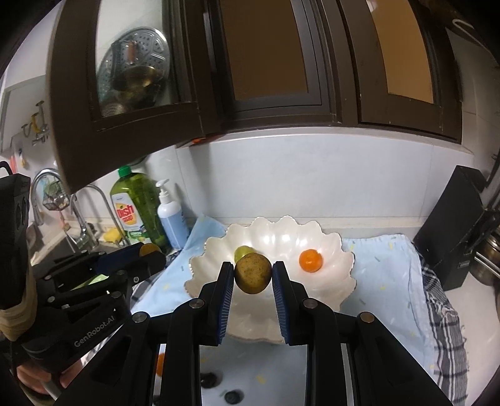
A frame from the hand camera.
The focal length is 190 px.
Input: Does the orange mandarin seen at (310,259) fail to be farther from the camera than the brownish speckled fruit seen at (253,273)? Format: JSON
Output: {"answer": "no"}
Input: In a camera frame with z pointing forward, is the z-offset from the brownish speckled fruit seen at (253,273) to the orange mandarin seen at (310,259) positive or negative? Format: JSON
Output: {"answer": "positive"}
